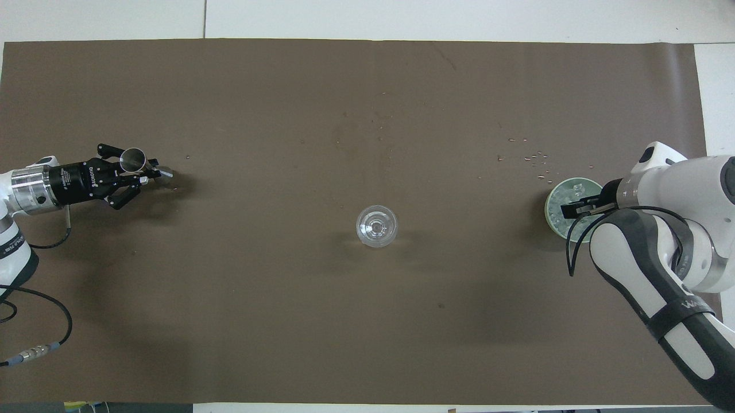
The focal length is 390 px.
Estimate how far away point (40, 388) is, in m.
0.811
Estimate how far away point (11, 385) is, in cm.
80.3
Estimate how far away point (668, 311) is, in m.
0.429
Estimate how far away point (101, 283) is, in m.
0.837
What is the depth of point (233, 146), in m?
0.876
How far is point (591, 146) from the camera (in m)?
0.877
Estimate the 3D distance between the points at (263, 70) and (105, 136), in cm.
38.0
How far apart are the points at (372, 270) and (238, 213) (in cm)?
31.7
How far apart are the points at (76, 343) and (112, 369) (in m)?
0.095
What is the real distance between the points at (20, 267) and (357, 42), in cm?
77.4
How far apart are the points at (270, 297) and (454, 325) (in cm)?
39.6
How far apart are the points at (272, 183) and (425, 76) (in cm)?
41.8
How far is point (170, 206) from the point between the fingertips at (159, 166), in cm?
9.7
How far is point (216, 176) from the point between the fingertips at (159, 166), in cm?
11.3
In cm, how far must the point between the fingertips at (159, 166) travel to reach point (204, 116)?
15.8
